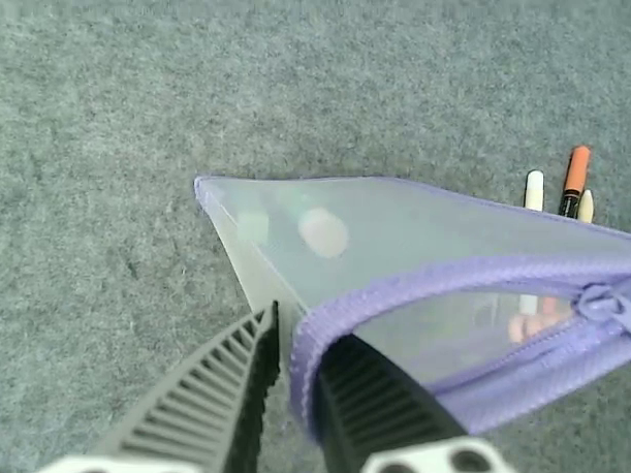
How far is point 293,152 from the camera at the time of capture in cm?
32.0

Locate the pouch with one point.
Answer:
(403,241)

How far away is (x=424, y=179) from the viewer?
0.345 m

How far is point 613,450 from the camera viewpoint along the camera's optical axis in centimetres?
34.8

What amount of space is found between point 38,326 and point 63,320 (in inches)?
0.49

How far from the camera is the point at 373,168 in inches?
13.17

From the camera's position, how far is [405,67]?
1.176 ft

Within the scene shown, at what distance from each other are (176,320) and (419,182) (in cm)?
19.5

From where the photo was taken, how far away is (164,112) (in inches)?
11.78

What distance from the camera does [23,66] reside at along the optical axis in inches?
11.02

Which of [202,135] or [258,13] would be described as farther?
[258,13]

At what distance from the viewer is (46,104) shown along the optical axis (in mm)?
280

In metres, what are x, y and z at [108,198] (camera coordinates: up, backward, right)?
(0.022, -0.280, -0.123)

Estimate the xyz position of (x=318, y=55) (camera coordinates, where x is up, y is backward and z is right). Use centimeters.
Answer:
(13.1, -33.9, 0.2)

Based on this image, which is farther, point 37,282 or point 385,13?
point 385,13

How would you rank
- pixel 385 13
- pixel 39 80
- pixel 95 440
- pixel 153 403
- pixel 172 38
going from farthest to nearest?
1. pixel 385 13
2. pixel 172 38
3. pixel 39 80
4. pixel 95 440
5. pixel 153 403

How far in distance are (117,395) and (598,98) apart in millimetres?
442

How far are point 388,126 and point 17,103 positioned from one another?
23.9cm
